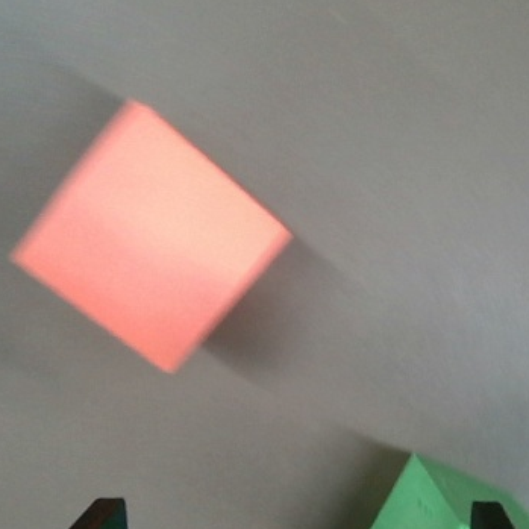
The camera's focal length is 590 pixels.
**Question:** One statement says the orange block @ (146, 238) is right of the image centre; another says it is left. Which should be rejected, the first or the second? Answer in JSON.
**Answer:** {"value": "the first"}

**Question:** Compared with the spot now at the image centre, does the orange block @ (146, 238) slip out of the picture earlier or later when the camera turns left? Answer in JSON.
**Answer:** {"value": "later"}

